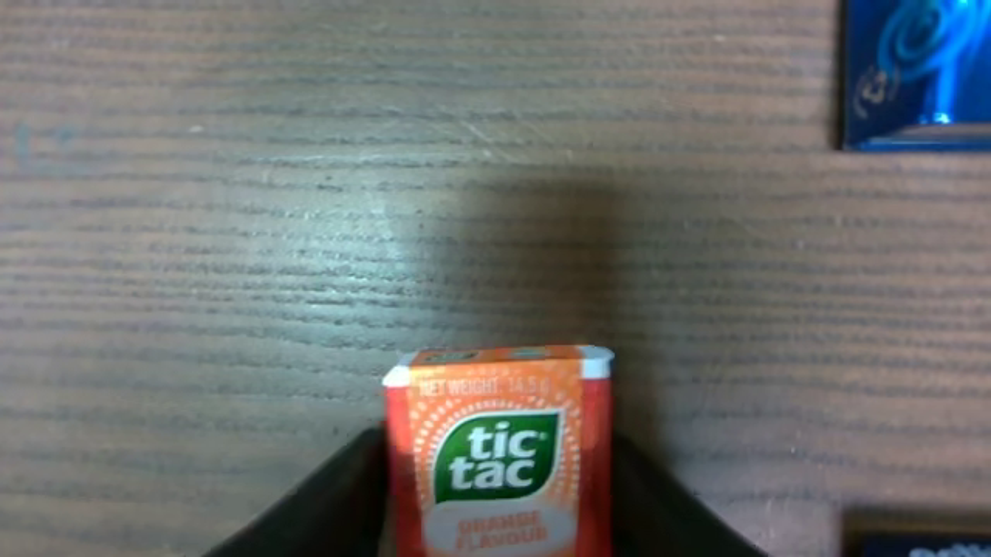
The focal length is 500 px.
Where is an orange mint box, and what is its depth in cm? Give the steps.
Location: (500, 410)
Edges: (389, 451), (609, 451)
Apparent size = 609 - 389 = 220 px
Actual size ~ 3.4 cm
Depth = focal length * actual size / apparent size = 500 * 3.4 / 220 = 7.7 cm
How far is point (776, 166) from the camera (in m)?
0.10
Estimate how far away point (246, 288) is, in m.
0.10
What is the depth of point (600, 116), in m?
0.10
